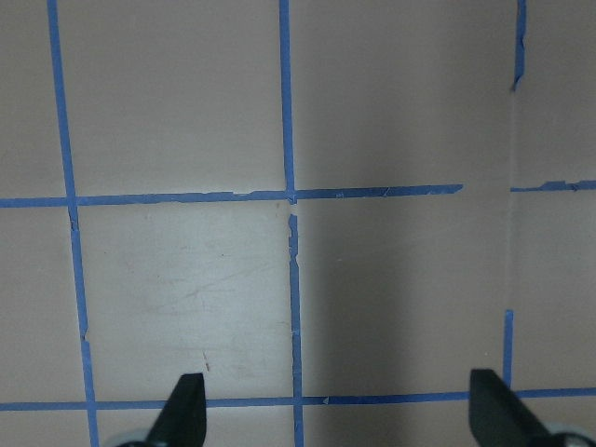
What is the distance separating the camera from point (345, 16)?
446 mm

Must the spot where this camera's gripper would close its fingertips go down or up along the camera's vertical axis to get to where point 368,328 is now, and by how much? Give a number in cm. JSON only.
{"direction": "down", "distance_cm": 5.9}

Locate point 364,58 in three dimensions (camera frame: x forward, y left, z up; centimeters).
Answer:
(45.1, -6.7, 17.5)

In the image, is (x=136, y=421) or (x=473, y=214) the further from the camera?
(x=136, y=421)

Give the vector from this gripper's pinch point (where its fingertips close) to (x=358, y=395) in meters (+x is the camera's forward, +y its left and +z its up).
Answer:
(0.340, -0.055, -0.140)

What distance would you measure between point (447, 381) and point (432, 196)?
214 millimetres

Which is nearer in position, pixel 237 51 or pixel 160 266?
pixel 237 51

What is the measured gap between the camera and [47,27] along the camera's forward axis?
1.470ft

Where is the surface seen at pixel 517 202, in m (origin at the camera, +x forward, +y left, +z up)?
(0.470, -0.236, 0.025)

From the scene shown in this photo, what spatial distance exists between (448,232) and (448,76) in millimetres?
165

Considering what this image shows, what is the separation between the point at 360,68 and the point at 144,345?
0.389 m

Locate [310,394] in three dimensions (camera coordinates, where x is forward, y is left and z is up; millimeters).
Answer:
(501, -12, -196)

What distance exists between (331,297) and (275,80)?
0.800 feet

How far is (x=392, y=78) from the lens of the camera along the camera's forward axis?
17.87 inches

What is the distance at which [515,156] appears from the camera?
464 millimetres

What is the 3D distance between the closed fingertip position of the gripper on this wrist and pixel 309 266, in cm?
32.1

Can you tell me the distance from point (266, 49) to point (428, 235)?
0.864 feet

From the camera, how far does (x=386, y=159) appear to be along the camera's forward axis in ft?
1.526

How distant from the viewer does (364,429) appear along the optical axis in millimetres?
506

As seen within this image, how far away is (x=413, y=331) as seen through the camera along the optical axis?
1.607ft

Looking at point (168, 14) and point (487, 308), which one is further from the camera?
point (487, 308)

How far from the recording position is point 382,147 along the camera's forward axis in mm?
463

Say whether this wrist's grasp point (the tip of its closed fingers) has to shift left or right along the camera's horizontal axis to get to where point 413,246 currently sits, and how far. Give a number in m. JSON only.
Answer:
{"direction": "right", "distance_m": 0.112}

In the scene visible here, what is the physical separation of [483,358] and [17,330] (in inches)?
21.04

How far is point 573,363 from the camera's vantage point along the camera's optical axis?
494mm
